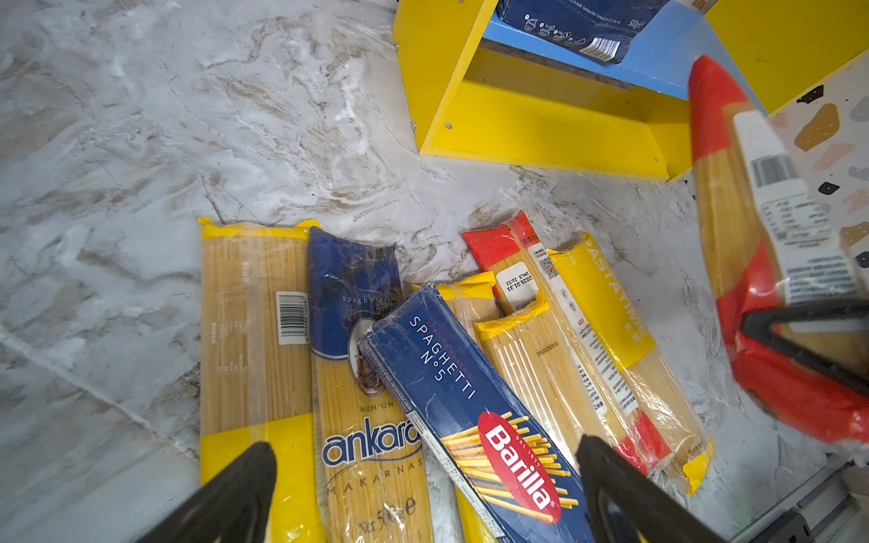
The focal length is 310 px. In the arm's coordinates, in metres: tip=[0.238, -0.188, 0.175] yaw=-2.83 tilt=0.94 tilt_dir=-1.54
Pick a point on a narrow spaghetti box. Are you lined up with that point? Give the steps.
Narrow spaghetti box: pixel (499, 455)
Spot straight below the gripper: (354, 448)
Error right in the image ~ 0.095 m
Error up in the image ~ -0.005 m
Image right, in the arm's axes = (cos(yaw), sin(yaw)) = (cos(-2.83), sin(-2.83)) = (-0.952, -0.307)
Image up, in the arm's axes = (-sin(yaw), cos(yaw)) = (0.307, -0.952)
Move = error right * image right + error up * image up = 0.095 * (-0.952, -0.307) + (-0.005) * (0.307, -0.952) = (-0.092, -0.024) m
Goal = tip + move = (0.238, -0.188) + (-0.092, -0.024) = (0.146, -0.212) m
Distance to move = sqrt((-0.092)**2 + (-0.024)**2) = 0.095 m
Lined up (within 0.02 m)? 0.095 >= 0.02, so no
